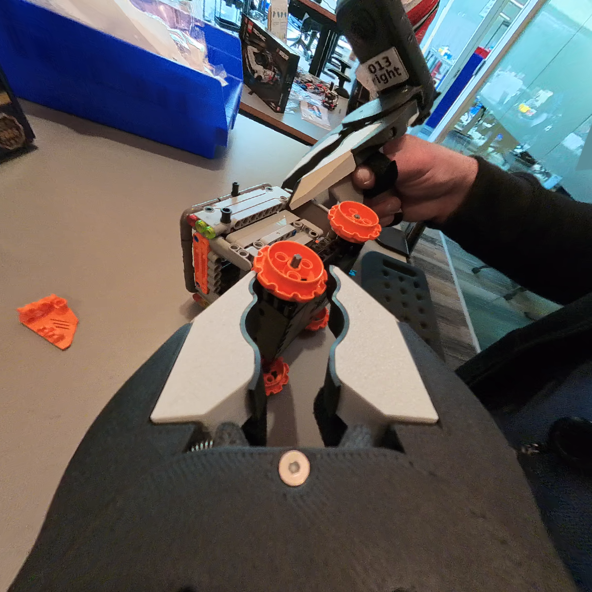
Query: Which of the tabletop located at column 96, row 224 and the spot at column 26, row 465 is the camera farther from? Return JSON.
Result: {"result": "tabletop located at column 96, row 224"}
Query: Distance from camera: which is greater, the spot at column 400, row 60 or the spot at column 187, row 226? Return JSON.
Result: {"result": "spot at column 400, row 60"}
Query: Are the camera and the spot at column 443, row 22 separated by more than 170 centimetres? Return JSON.
Result: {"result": true}
Query: Pick the nearer of the spot at column 14, row 130 and the spot at column 109, row 84. Return JSON.
Result: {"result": "spot at column 14, row 130"}
Query: Compute the depth of the spot at column 23, row 425 in camera coordinates. Use centimetres. Return JSON.
Result: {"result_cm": 15.3}
Query: How far off is the spot at column 443, row 22 from the tabletop located at column 96, row 224 (centimetres)? Return JSON.
Result: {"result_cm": 594.3}
